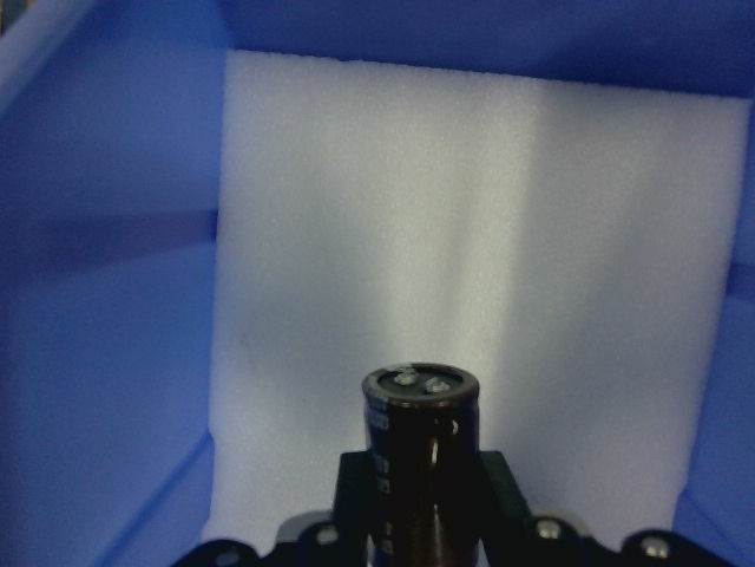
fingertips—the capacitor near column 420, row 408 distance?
about 1.6in

